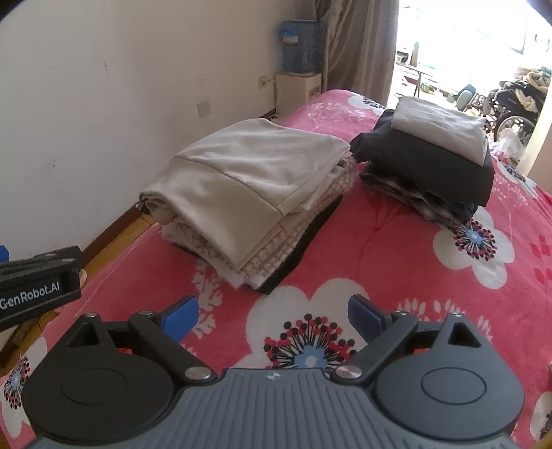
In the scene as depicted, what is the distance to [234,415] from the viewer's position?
4.3 centimetres

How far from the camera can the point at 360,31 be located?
3.738ft

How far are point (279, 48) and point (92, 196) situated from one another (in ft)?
4.508

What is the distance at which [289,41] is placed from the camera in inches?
48.67

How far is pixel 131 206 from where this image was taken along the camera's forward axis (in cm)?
108.1

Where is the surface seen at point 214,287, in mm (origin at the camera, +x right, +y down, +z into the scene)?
(-79, 65, 333)

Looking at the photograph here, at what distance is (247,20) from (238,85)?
1.312 feet

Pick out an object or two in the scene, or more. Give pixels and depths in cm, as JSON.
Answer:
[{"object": "folded beige smooth-knit garment", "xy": [248, 169], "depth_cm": 30.4}, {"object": "white folded cloth", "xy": [437, 128], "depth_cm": 33.7}, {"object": "folded black cloth", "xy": [431, 159], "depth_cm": 35.6}, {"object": "pink flower-printed plush blanket", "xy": [396, 241], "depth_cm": 36.3}]

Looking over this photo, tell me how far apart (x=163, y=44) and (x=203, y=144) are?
87.1 centimetres

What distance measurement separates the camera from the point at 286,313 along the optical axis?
309mm

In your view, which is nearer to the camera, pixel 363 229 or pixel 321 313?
pixel 321 313

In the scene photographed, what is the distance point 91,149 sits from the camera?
0.789m

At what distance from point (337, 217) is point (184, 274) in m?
0.247

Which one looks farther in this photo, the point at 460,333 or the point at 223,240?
the point at 223,240

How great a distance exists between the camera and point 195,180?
29.5cm

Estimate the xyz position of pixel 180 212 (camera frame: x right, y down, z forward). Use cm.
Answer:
(-10.3, -2.8, 27.2)

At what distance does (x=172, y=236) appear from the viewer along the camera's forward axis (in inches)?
14.72

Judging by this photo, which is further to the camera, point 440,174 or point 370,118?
point 370,118
